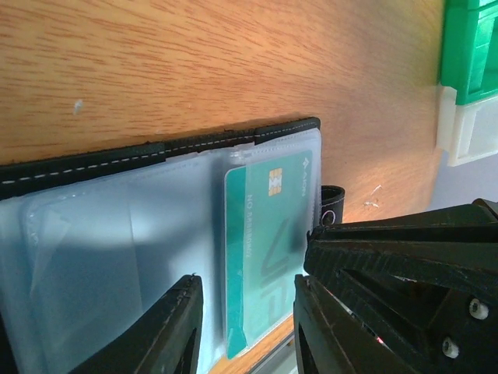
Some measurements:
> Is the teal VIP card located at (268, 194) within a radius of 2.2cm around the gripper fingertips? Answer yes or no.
No.
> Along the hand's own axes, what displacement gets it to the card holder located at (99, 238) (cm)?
Move 4cm to the left, 3cm up and 1cm back.
